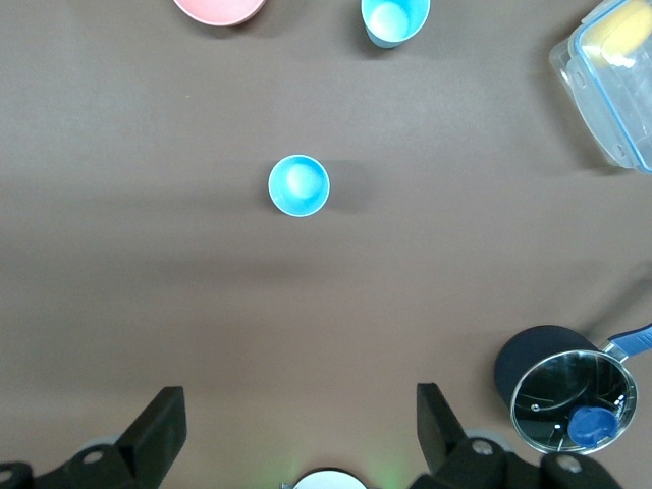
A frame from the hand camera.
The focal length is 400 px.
<question>What's the range from the camera to the point at (126, 297)? (Unit: inches) Digits only.</question>
<answer>25</answer>
<question>what depth is the point at (290, 269) at
(Unit: inches) Digits only.</question>
<answer>24</answer>
<question>From where this photo was taken, how far away is the point at (458, 172)? (Unit: inches) Digits only.</question>
<answer>22</answer>
<question>Say how far the point at (612, 210) is from the point at (210, 250). (Unit: inches) Digits only.</question>
<answer>23</answer>
<question>I want to know how far the point at (612, 210) is from the camera. (Unit: inches) Digits only.</question>
<answer>22</answer>
<question>Tell me how far into the scene the point at (210, 250) sits, measured from the camera. (Unit: inches) Digits only.</question>
<answer>24</answer>
